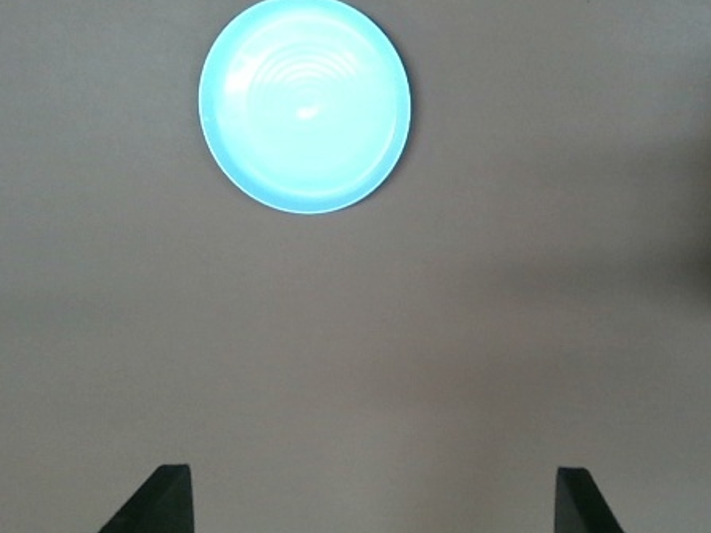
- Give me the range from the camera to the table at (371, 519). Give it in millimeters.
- About 660 mm.
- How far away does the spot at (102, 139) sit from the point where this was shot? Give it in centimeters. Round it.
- About 60 cm.
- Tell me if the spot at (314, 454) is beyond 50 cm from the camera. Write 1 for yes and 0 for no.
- 1
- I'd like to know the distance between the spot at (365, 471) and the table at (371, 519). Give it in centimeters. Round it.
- About 6 cm.
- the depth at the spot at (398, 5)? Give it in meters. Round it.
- About 0.53 m.
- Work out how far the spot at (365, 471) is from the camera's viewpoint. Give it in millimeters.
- About 646 mm.
